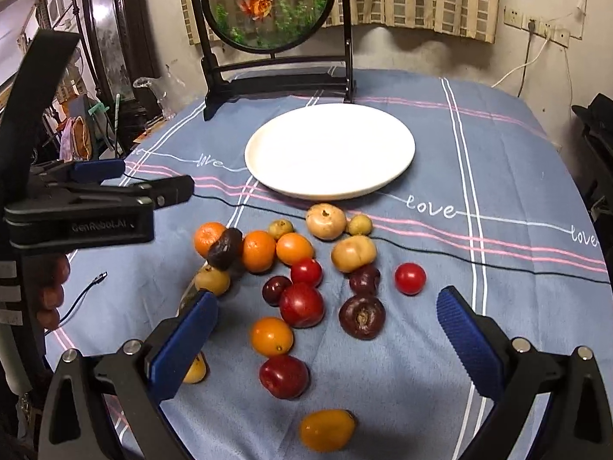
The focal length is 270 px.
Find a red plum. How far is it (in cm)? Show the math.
Pixel: (301, 305)
Edge pixels: (280, 311), (323, 299)
Size in the image = √((323 − 280)² + (311 − 299)²) = 45 px
Real size ≈ 4.0 cm
Distance from the camera = focal length × real size / size in the image = 270 × 4.0 / 45 = 24.0 cm
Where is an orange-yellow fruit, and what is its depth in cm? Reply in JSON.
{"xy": [327, 429], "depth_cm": 14.9}
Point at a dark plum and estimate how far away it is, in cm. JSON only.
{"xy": [362, 316], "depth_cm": 22.2}
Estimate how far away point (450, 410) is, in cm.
16.4
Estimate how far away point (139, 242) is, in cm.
9.7
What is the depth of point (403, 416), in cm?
16.9
